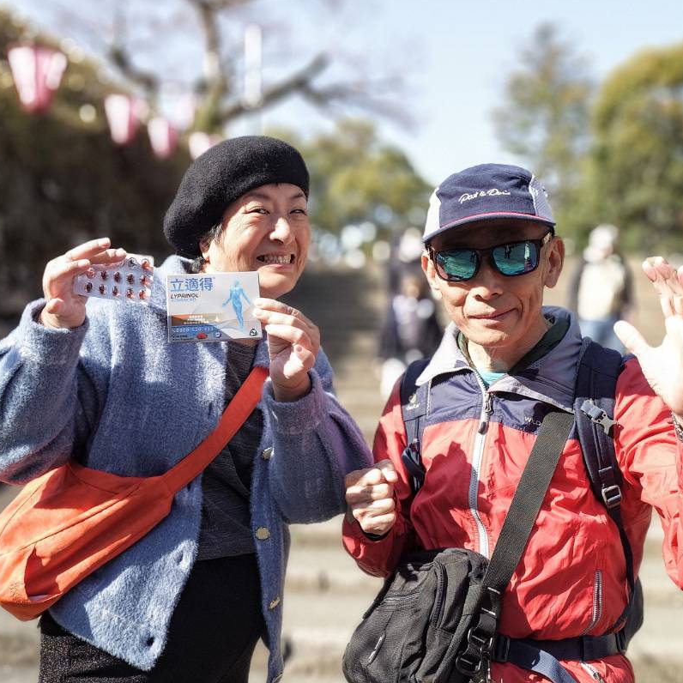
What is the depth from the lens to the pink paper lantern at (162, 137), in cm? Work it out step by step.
Edge pixels: (162, 117), (162, 157)
True size parallel to the image plane: about 39.7 cm
Size in the image = 157 - 117 = 40 px
Focal length: about 970 px
Depth = focal length * true size / size in the image = 970 * 39.7 / 40 = 962.7 cm
